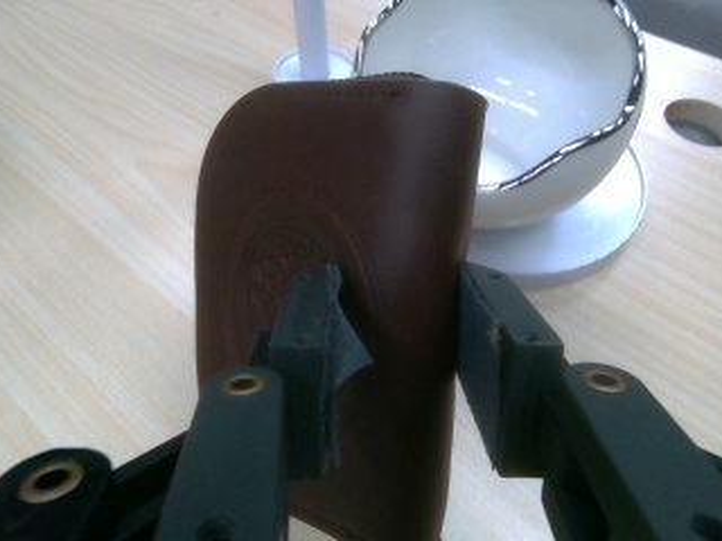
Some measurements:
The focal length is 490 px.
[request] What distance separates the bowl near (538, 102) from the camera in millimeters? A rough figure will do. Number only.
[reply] 252
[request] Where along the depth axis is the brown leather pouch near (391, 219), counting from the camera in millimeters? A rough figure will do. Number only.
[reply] 93
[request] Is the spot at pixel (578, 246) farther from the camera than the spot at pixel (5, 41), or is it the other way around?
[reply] spot at pixel (5, 41)
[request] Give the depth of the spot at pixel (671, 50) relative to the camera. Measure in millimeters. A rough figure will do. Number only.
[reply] 380
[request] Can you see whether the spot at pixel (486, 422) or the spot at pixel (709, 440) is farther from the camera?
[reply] spot at pixel (709, 440)
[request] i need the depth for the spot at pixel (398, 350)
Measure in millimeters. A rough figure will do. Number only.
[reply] 96
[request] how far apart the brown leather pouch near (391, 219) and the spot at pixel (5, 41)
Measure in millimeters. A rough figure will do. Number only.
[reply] 430
